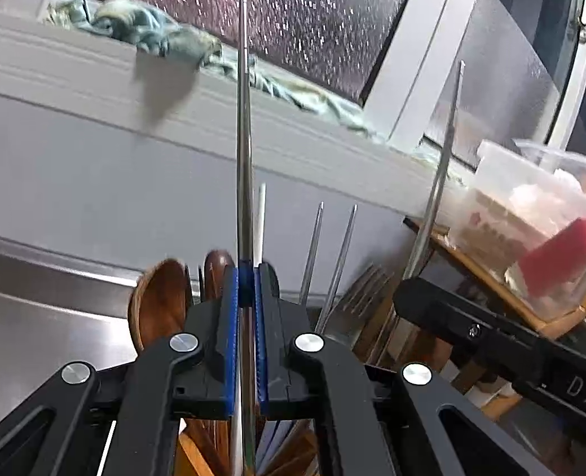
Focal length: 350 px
depth check: the point at x=443, y=126 vs the point at x=131, y=198, which is farther
point at x=443, y=126
Camera-to-point at x=200, y=202 range (centimetres)? No need to be exact. Leave out the unit.
30
Using depth, how far is the point at x=488, y=134 from the point at x=282, y=412 (centimetres)? No need to be exact. Leave out the unit.
58
Estimate the distance between the camera and the point at x=282, y=412. In centimetres, please. No need to be exact. Leave out the unit.
7
Looking at this photo, what's the depth of the point at x=488, y=134 (centimetres)? No need to be exact. Leave out the unit.
50
What's the depth of the point at x=502, y=92 in this frame (centimetres)? No need to be exact. Leave out the unit.
46
